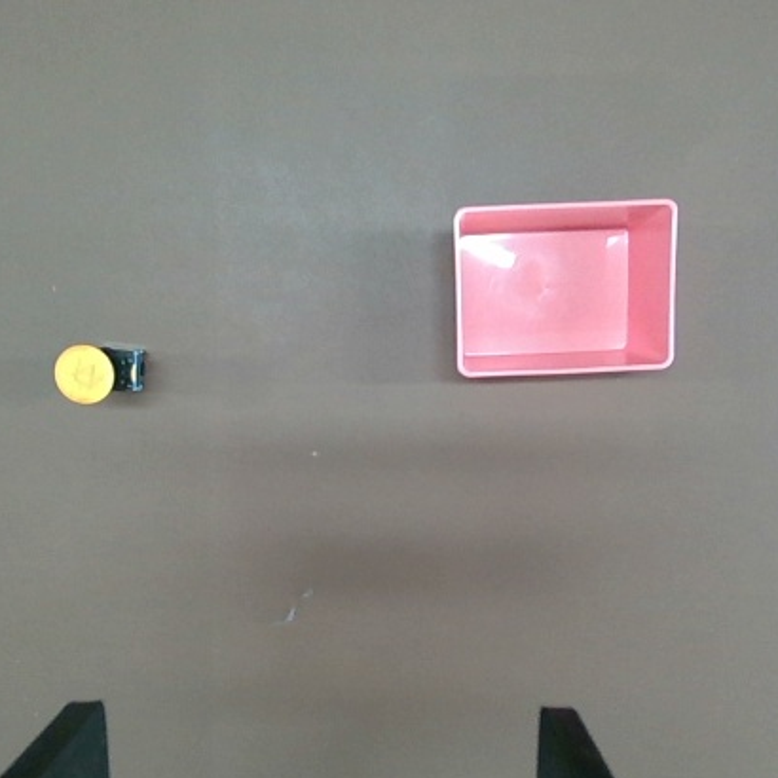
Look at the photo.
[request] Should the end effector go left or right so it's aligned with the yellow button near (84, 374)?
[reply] left
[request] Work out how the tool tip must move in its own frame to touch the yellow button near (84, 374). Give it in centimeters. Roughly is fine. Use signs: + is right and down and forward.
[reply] -18, -8, 33
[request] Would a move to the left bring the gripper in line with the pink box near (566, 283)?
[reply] no
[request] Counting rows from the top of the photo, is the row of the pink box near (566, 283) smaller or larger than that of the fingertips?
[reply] smaller
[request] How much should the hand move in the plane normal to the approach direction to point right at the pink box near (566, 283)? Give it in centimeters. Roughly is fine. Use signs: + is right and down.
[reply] 15, -14
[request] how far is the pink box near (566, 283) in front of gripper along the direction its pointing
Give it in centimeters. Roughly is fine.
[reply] 40
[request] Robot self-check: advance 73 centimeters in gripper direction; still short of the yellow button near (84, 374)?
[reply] no
